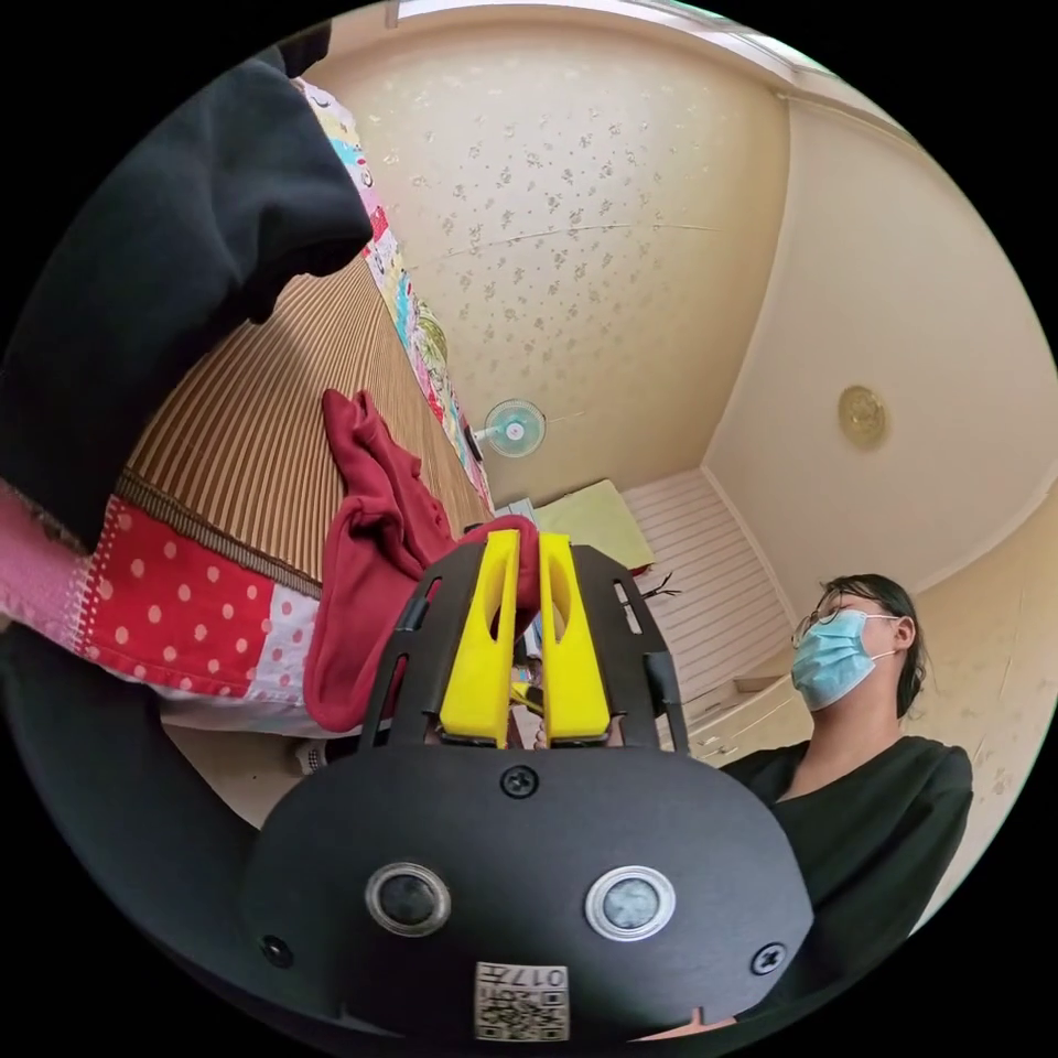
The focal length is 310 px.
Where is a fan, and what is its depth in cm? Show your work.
Position in the image: (514, 428)
Opposite edges: (495, 405), (520, 456)
Size in pixels = √((520 − 495)² + (456 − 405)²) = 57 px
Actual size ≈ 43.6 cm
Depth = focal length × actual size ÷ size in pixels = 310 × 43.6 ÷ 57 = 237.1 cm
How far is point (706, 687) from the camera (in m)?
3.014
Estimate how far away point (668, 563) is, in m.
3.619
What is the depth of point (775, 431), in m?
2.546
